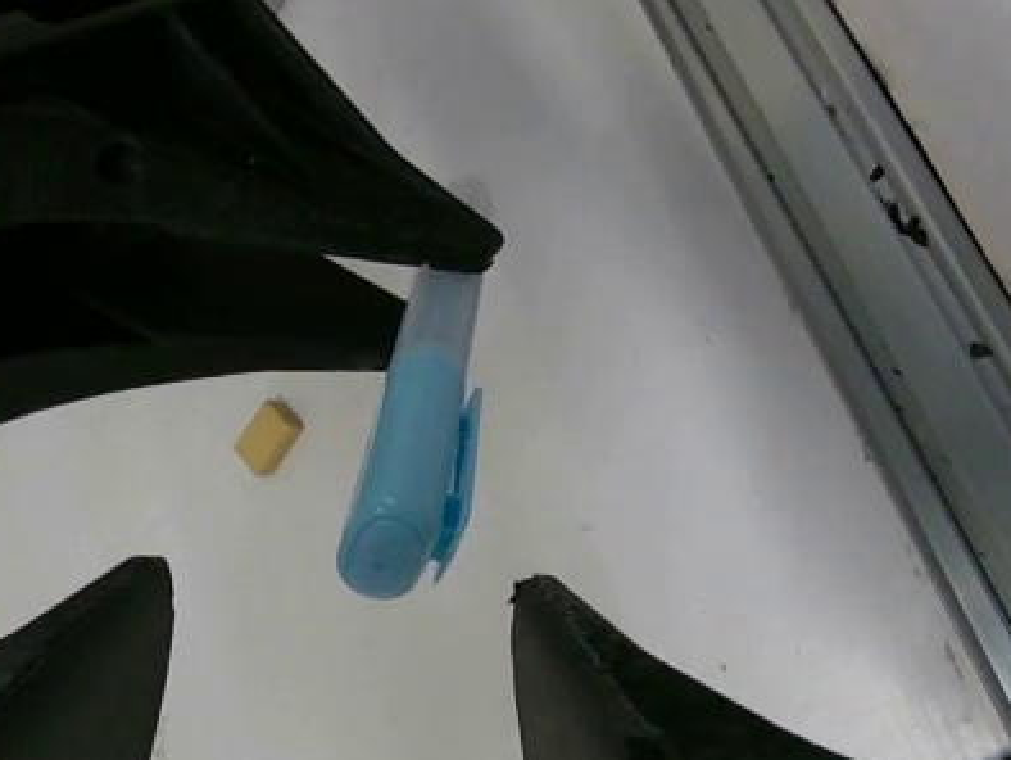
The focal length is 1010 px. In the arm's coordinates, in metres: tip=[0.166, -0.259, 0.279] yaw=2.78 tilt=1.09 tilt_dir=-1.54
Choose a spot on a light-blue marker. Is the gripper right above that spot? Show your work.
Light-blue marker: at (414, 496)
Where the gripper would land: (384, 590)
Gap right in the image ≈ 0.005 m
Gap up in the image ≈ 0.015 m
Image right, in the arm's axes = (cos(yaw), sin(yaw)) = (cos(2.78), sin(2.78)) = (-0.935, 0.354)
Image up, in the arm's axes = (-sin(yaw), cos(yaw)) = (-0.354, -0.935)
Move = gap right × image right + gap up × image up = 0.005 × (-0.935, 0.354) + 0.015 × (-0.354, -0.935) = (-0.010, -0.012) m
Target = tip + move = (0.166, -0.259) + (-0.010, -0.012) = (0.156, -0.271) m
Distance to move = √((-0.010)² + (-0.012)²) = 0.016 m
Lined up (within 0.02 m)? 0.016 < 0.02, so yes
